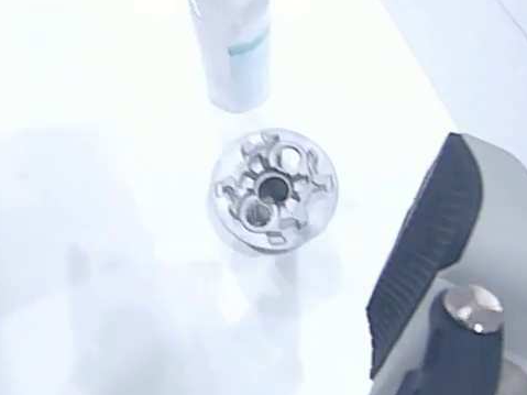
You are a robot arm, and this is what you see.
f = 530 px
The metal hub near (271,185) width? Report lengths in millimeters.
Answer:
Somewhere near 57 millimeters.
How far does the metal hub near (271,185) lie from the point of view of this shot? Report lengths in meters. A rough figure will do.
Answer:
The camera is 0.24 meters from the metal hub near (271,185).
